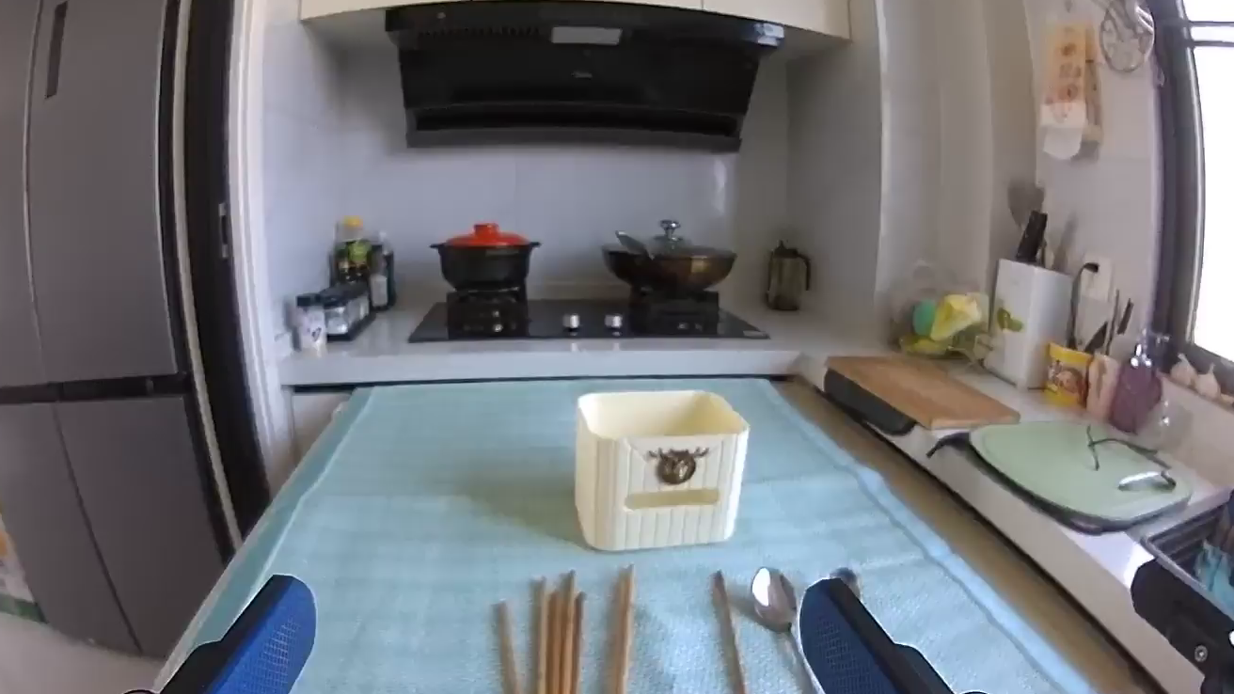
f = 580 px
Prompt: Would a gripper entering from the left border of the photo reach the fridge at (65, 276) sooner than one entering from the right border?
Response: yes

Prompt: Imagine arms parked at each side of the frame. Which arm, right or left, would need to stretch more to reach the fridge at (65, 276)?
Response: right

